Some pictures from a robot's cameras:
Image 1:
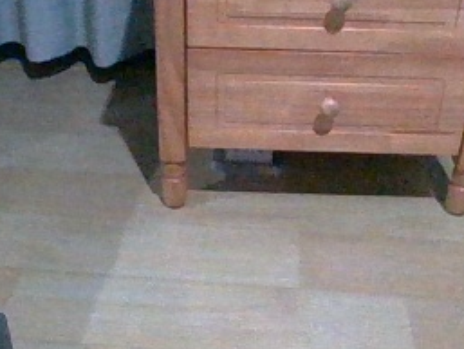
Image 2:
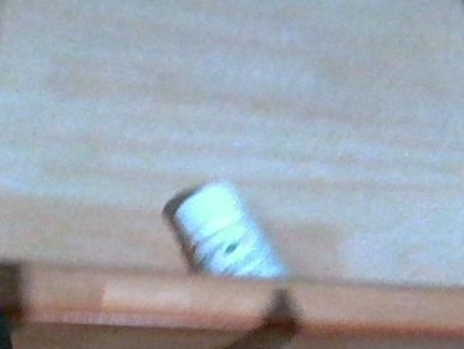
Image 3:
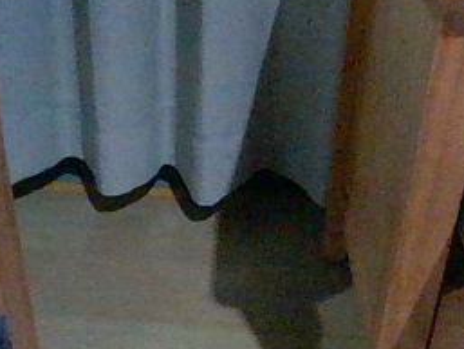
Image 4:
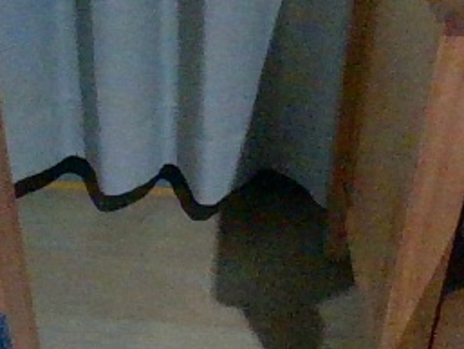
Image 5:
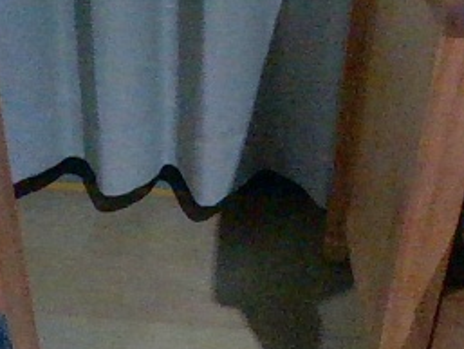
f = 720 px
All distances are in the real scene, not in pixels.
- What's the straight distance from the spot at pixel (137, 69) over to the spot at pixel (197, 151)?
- 5.4 in.
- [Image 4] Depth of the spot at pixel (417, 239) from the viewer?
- 19.1 in.
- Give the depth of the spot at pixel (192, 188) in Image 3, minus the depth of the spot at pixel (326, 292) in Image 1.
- 6.1 in.
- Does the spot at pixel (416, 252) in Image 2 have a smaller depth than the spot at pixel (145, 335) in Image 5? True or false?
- True.
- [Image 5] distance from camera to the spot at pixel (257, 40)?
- 35.7 in.
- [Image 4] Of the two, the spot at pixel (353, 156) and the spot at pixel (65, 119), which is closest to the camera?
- The spot at pixel (353, 156).
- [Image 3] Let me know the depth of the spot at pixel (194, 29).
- 35.7 in.
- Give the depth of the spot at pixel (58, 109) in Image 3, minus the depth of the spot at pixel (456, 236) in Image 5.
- 20.1 in.
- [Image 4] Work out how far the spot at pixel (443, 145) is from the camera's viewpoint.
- 17.6 in.
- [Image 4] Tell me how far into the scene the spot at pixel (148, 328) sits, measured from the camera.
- 32.7 in.
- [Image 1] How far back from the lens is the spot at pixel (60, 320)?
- 32.5 in.
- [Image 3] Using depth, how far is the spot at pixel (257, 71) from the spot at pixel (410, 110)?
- 18.7 in.
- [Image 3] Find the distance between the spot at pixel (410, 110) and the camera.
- 18.8 in.
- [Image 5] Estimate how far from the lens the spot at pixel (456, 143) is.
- 17.6 in.
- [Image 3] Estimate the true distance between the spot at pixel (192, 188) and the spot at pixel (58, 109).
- 8.6 in.
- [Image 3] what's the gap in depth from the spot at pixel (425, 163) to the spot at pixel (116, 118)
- 20.4 in.
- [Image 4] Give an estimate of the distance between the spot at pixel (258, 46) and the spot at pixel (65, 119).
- 12.1 in.
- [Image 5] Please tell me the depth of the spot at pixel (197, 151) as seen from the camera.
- 39.1 in.
